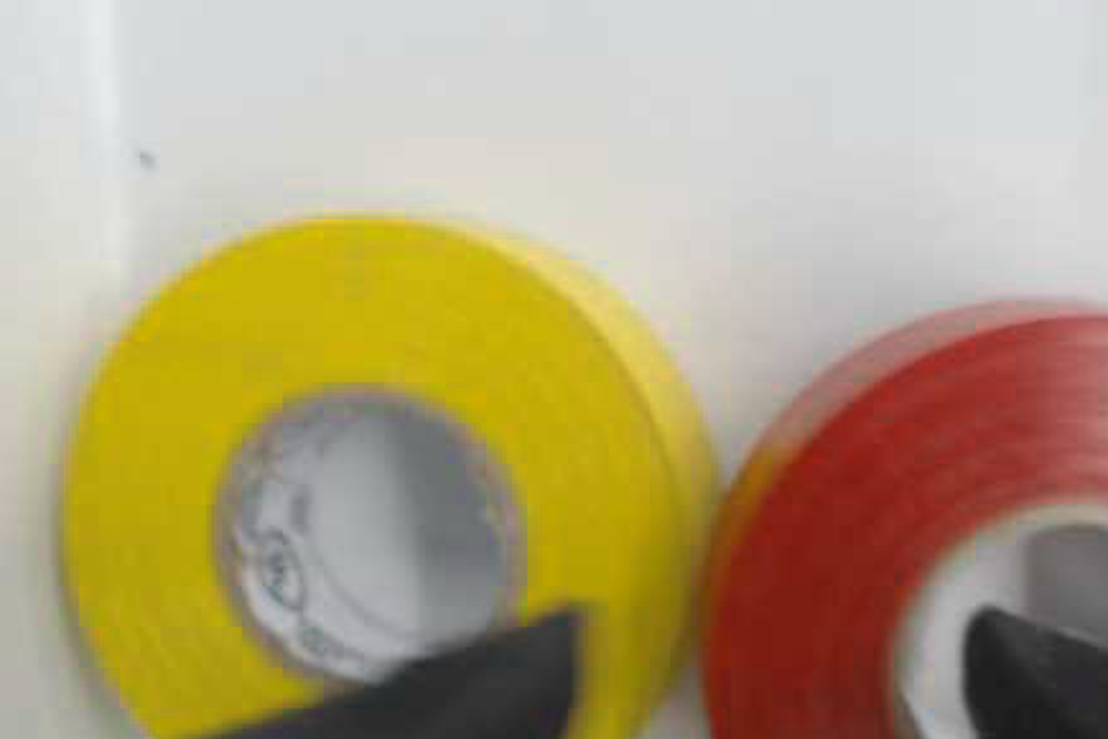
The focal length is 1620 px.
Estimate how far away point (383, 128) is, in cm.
19.3
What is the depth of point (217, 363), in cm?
18.1
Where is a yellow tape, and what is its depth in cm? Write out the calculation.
Position in the image: (393, 309)
Edges: (66, 451), (704, 541)
Size in the image = sqrt((704 - 66)**2 + (541 - 451)**2) = 644 px
Physical size ~ 7.4 cm
Distance = focal length * physical size / size in the image = 1620 * 7.4 / 644 = 18.6 cm
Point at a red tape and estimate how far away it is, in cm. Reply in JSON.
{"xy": [849, 561], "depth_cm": 16.9}
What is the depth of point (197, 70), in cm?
19.5
